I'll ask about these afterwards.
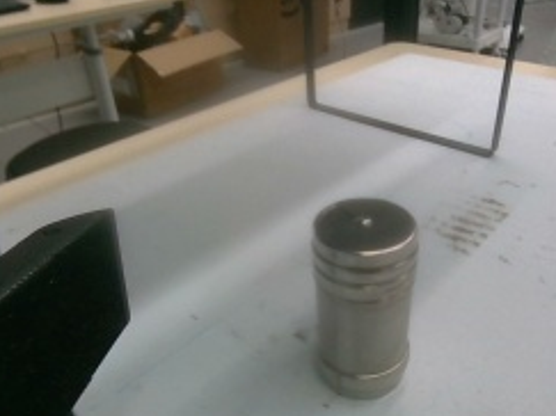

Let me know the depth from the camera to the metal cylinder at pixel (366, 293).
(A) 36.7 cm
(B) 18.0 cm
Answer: (B)
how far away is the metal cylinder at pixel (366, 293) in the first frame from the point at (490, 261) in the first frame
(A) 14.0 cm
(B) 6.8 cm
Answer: (A)
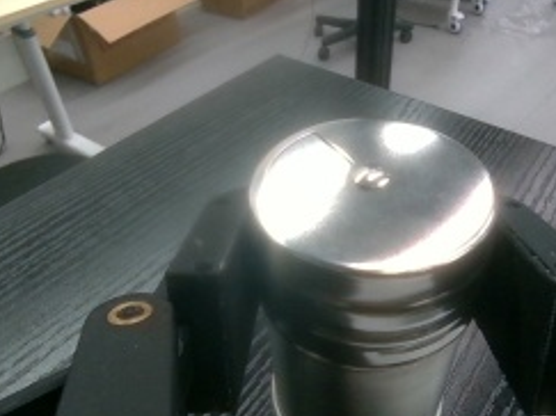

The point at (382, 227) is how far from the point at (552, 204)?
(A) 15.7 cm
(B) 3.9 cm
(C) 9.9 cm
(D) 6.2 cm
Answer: (A)
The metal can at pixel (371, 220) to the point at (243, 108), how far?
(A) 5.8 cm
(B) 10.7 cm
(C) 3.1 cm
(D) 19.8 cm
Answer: (D)
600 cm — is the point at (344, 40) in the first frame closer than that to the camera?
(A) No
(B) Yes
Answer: (B)
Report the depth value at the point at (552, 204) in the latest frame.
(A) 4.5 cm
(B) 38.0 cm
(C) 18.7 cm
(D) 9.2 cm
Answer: (C)
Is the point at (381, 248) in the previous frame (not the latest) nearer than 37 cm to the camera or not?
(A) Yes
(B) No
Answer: (A)
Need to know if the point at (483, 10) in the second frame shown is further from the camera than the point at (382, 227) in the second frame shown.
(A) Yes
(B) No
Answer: (A)
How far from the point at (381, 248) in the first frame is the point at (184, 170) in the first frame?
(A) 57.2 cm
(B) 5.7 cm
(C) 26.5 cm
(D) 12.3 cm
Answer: (C)
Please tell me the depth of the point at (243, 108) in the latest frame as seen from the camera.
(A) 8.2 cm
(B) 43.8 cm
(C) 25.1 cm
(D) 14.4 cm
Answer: (C)
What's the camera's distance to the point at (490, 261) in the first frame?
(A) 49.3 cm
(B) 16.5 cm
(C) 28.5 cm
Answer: (C)
